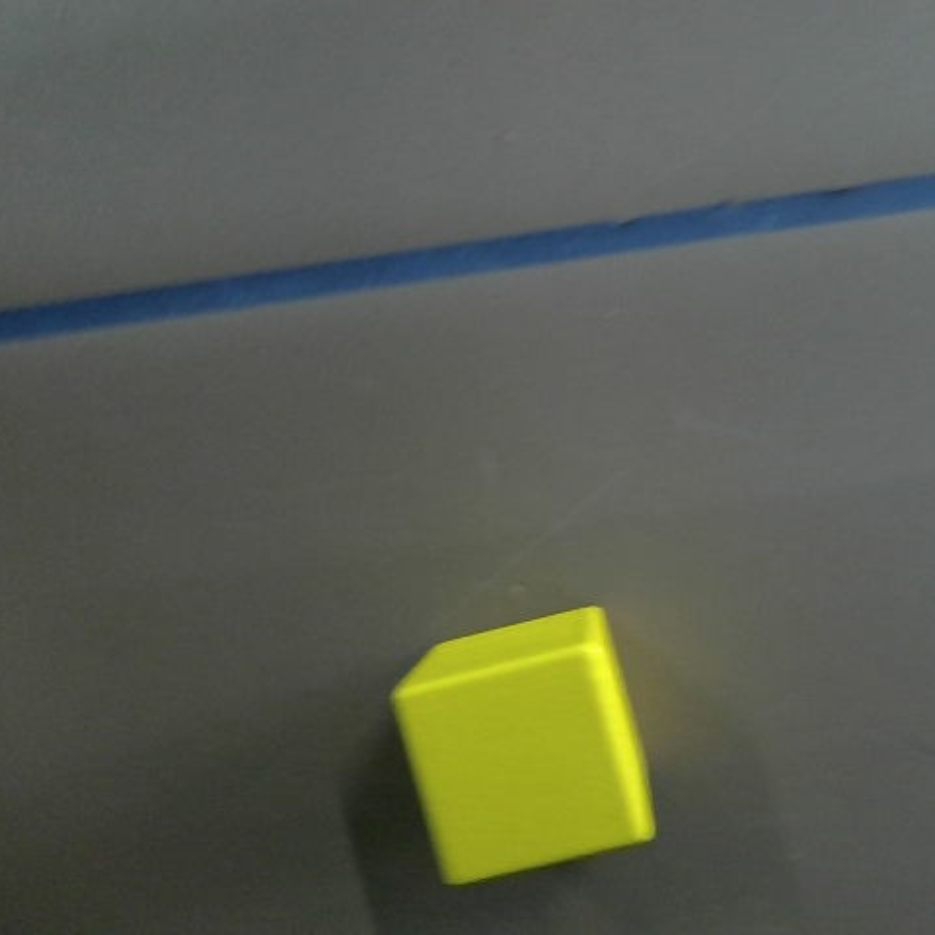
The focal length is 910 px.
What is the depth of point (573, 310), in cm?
28.0
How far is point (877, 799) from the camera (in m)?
0.274
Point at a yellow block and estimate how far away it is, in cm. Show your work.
Position in the image: (515, 719)
Edges: (414, 773), (631, 720)
Span in the image = sqrt((631 - 414)^2 + (773 - 720)^2) = 223 px
Actual span: about 5.7 cm
Depth = focal length * actual span / span in the image = 910 * 5.7 / 223 = 23.3 cm
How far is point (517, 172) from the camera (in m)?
0.281
